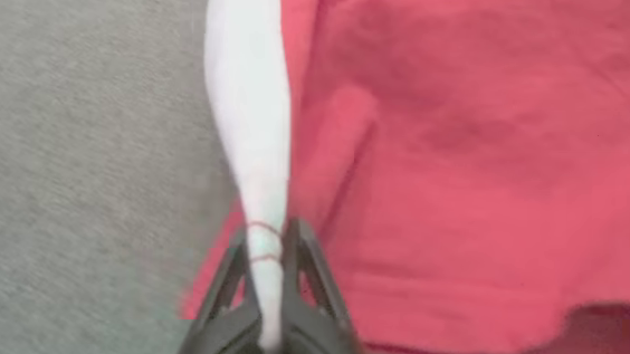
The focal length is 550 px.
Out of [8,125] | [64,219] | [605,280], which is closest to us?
[605,280]

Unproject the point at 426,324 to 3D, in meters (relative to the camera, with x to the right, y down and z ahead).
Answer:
(0.025, 0.033, 0.126)

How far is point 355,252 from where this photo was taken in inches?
5.42

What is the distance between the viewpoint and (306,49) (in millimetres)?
149

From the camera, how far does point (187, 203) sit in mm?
150

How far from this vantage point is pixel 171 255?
0.460ft

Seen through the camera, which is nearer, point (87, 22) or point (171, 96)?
point (171, 96)

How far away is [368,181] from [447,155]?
0.074 feet

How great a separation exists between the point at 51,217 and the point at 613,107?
0.155 m

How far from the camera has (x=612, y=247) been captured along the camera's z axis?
0.416ft

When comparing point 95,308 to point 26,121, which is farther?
point 26,121

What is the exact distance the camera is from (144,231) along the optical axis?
145 millimetres

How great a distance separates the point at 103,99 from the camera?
178mm

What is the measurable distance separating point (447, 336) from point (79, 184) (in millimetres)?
108

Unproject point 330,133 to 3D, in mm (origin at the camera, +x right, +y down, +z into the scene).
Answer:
(4, -12, 151)

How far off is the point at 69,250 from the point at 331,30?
0.316ft

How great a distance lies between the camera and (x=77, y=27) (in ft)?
0.676
